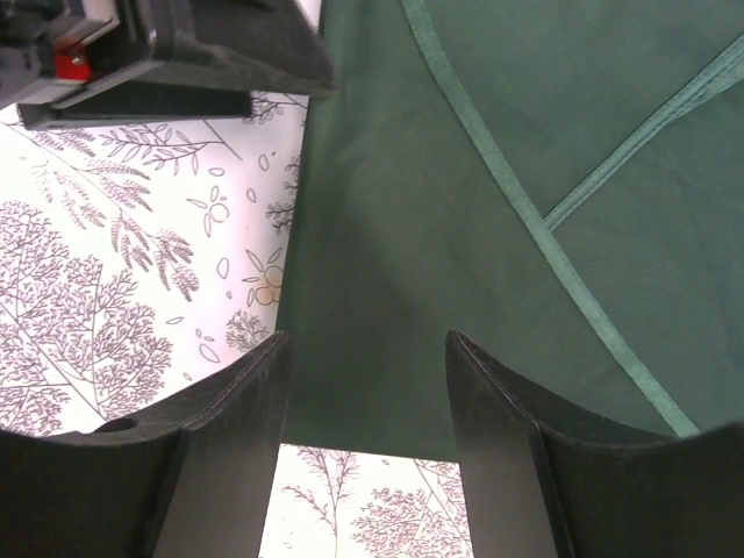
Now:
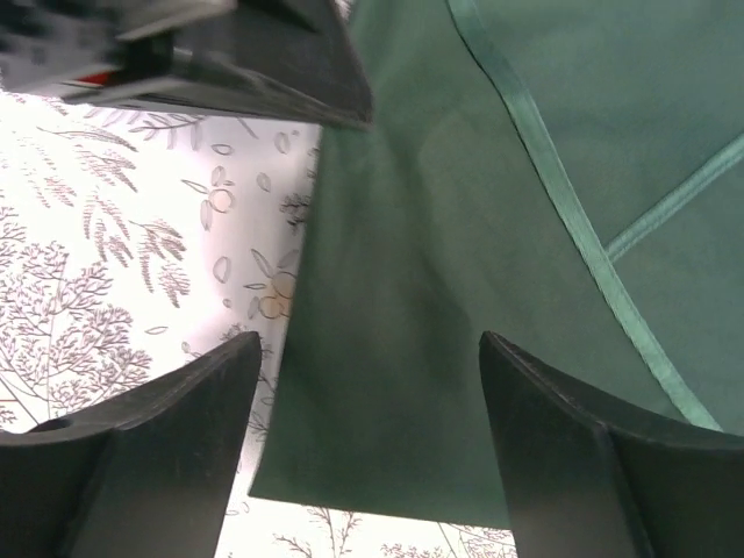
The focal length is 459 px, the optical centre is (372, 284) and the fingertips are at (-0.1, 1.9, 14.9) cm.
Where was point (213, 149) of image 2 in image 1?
[209, 172]
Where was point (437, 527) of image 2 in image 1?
[417, 471]
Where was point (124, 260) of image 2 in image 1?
[146, 266]
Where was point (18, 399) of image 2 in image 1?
[70, 383]
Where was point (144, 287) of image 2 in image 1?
[163, 287]
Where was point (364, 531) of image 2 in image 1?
[355, 478]
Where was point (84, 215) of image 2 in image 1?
[112, 233]
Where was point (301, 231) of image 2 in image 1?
[285, 232]
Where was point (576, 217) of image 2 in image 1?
[517, 196]
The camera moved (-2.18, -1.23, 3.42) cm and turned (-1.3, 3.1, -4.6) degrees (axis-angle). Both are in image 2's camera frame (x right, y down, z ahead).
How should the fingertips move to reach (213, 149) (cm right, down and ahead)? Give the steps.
Match in image 1: (209, 172)
Lens distortion: small
Corrected for the turn = (209, 172) rotated by (1.3, -3.1, 4.6) degrees = (190, 144)
Disparity in x = 190 - 213 = -23 px
Pixels from centre = 190 - 372 = -182 px
Depth = (focal length * move right - pixels from centre * move ahead) / disparity = (459 * (-2.18) - (-182) * 3.42) / (-23) = (-1000.62 - (-622.44)) / (-23) = -378.18 / (-23) = 16.4 cm
Right of the camera = (x - centre x) * depth / focal length = (213 - 372) * 16.4 / 459 = -5.7 cm
Down from the camera = (y - centre y) * depth / focal length = (149 - 284) * 16.4 / 459 = -4.8 cm
From the fingertips = (right, down, depth) - fingertips = (-5.7, -4.8, 16.4) - (-0.1, 1.9, 14.9) = (-5.6, -6.7, 1.5) cm
Is that point where the fingertips would close? no
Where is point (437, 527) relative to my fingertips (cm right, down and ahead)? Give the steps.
Match in image 1: (417, 471)
Lens distortion: small
Corrected for the turn = (417, 471) rotated by (1.3, -3.1, 4.6) degrees = (377, 460)
Disparity in y = 460 - 527 = -67 px
Pixels from centre = 460 - 284 = 176 px
Depth = (focal length * move down - pixels from centre * move ahead) / disparity = (459 * (-1.23) - 176 * 3.42) / (-67) = (-564.57 - 601.92) / (-67) = -1166.49 / (-67) = 17.4 cm
Right of the camera = (x - centre x) * depth / focal length = (437 - 372) * 17.4 / 459 = 2.5 cm
Down from the camera = (y - centre y) * depth / focal length = (527 - 284) * 17.4 / 459 = 9.2 cm
From the fingertips = (right, down, depth) - fingertips = (2.5, 9.2, 17.4) - (-0.1, 1.9, 14.9) = (2.6, 7.3, 2.5) cm
Is that point where the fingertips would close? no
